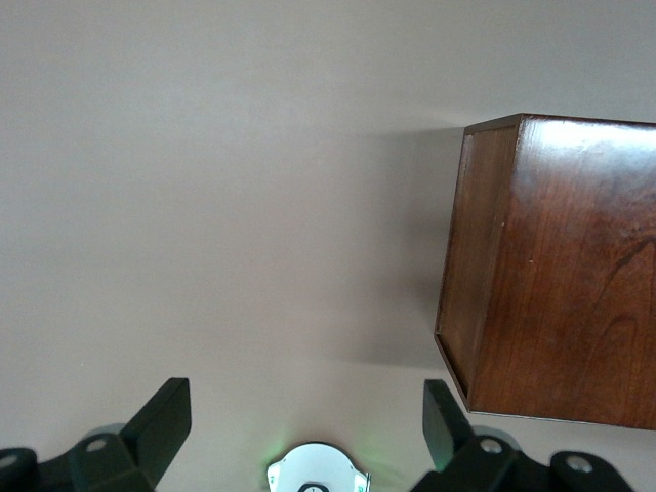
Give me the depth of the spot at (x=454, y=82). 58.7cm
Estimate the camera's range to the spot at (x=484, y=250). 47.4cm
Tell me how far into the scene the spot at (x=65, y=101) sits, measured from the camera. 62.4cm
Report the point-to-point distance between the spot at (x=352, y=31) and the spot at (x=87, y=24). 40.0cm
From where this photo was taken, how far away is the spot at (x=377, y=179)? 62.6cm
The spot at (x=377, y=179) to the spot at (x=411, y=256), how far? 13.7cm
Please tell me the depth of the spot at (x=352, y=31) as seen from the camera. 57.8cm
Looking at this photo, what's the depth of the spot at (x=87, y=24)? 59.6cm
